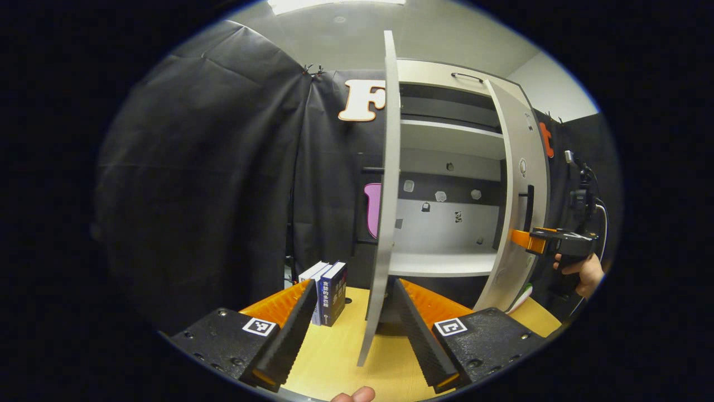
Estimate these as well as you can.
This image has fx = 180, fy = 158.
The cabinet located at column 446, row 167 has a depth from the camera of 65 cm.
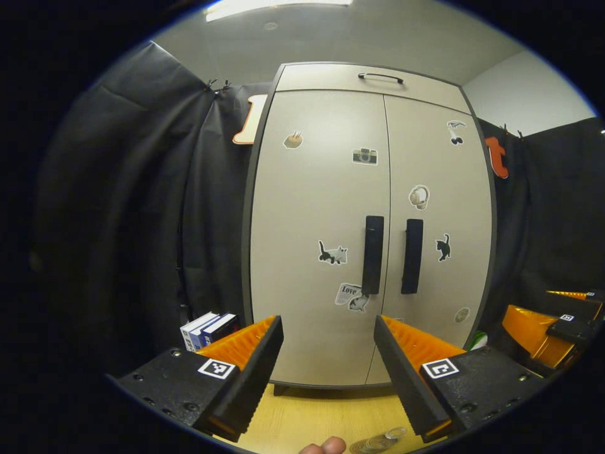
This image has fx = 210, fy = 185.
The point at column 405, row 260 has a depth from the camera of 29 cm.
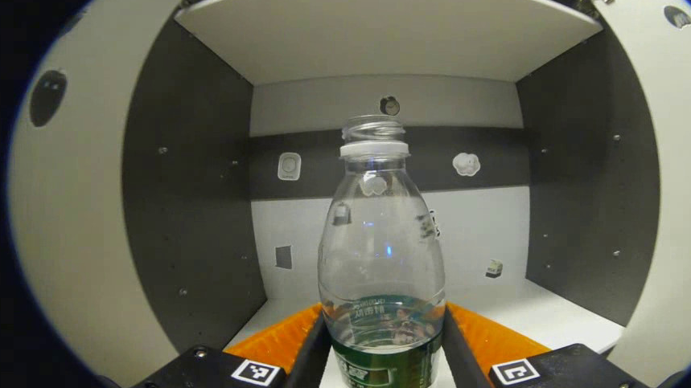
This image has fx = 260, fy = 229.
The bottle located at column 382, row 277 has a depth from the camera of 10 cm.
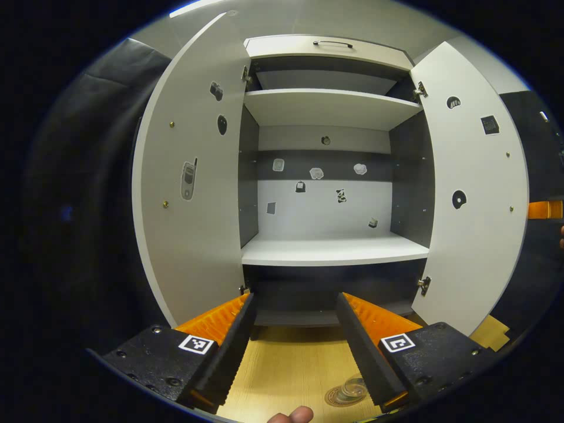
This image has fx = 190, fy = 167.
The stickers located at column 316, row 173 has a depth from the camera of 63 cm.
